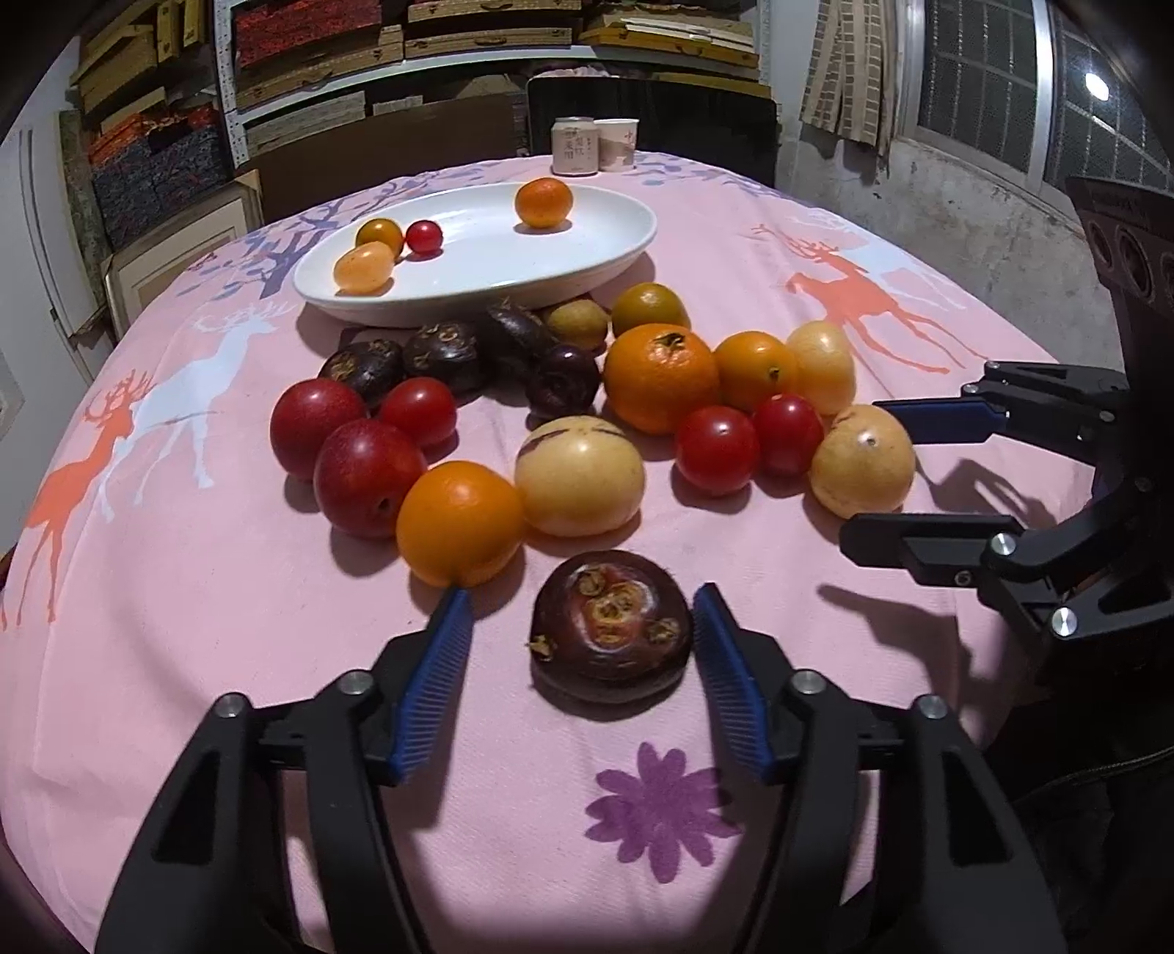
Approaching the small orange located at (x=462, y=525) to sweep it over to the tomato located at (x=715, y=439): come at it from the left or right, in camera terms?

Left.

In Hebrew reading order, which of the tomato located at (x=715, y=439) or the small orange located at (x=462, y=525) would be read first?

The tomato.

